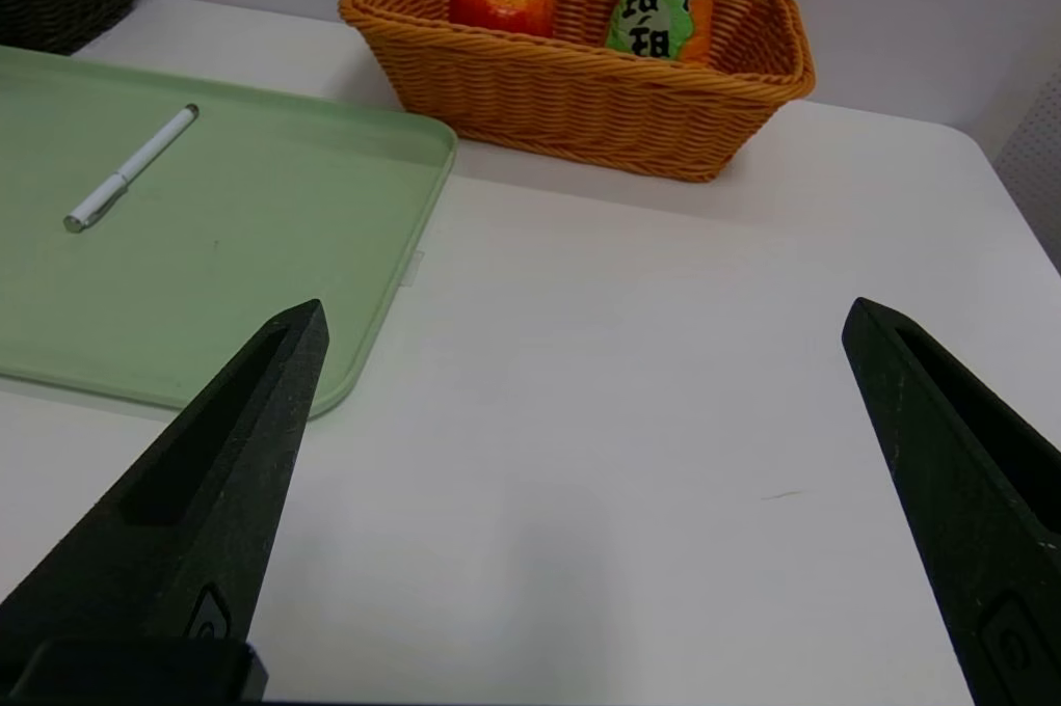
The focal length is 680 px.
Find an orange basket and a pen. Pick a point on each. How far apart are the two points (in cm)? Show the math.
Orange basket: pixel (558, 98), depth ≈ 42.4 cm
Pen: pixel (97, 204), depth ≈ 36.8 cm
Difference across the image ≈ 26.7 cm
Depth difference = 42.4 - 36.8 = 5.6 cm
Total distance = √(difference across the image² + depth difference²) = √(26.7² + 5.6²) = 27.3 cm
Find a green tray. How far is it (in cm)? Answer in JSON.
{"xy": [267, 219], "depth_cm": 38.5}
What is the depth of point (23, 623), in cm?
6.4
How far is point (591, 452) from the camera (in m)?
0.298
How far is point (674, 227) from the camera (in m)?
0.428
